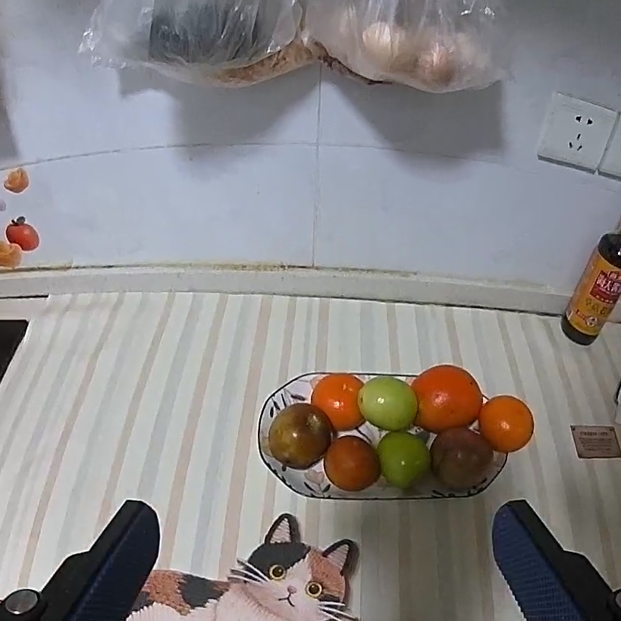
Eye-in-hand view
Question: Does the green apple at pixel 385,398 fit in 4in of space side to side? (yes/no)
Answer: Yes.

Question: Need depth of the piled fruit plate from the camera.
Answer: I'd estimate 17.8in.

